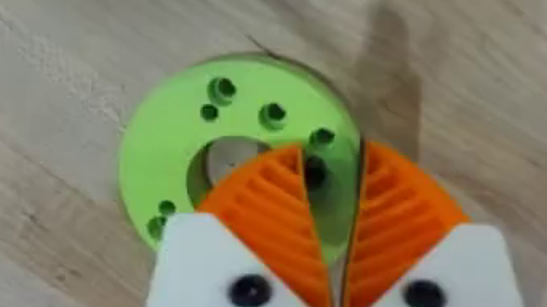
Operator: From the camera's viewpoint, is point (x=207, y=267) closer in than point (x=459, y=104)? True or false?
Robot: True
Operator: From the camera's viewpoint, is point (x=379, y=258) closer in than point (x=538, y=45)? True or false?
Robot: True
Operator: From the camera's viewpoint, is point (x=467, y=19) closer in than point (x=389, y=267)? True or false?
Robot: False
Operator: need distance point (x=389, y=267) to point (x=117, y=149)
No need to be exact.
Robot: approx 0.13 metres
Operator: So how far away from us is point (x=117, y=149) in this picture? No need to be exact.
Robot: 0.23 metres, roughly.
Operator: In the actual world, point (x=538, y=45) is how far from point (x=207, y=267)? No need to be exact.
Robot: Roughly 0.14 metres.
